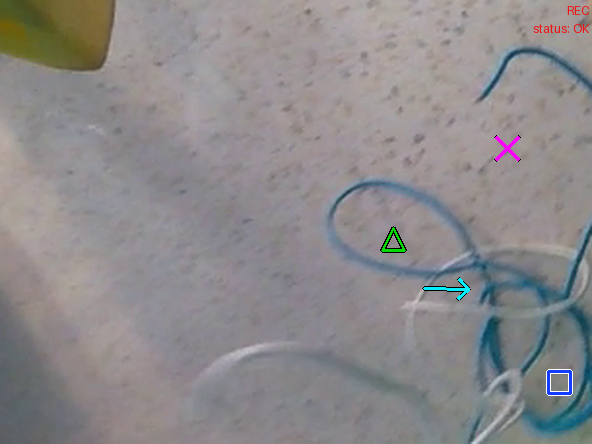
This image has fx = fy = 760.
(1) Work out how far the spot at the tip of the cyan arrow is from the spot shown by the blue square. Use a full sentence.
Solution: The spot at the tip of the cyan arrow and the spot shown by the blue square are 0.048 m apart.
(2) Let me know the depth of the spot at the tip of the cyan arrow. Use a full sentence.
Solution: The distance from the camera to the spot at the tip of the cyan arrow is 0.278 m.
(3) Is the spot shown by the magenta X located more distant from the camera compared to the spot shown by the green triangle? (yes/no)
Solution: no
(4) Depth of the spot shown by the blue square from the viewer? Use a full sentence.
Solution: The distance from the camera to the spot shown by the blue square is 0.265 m.
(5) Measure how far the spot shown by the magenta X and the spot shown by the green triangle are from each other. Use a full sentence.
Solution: The segment joining the spot shown by the magenta X and the spot shown by the green triangle has a length of 0.061 m.
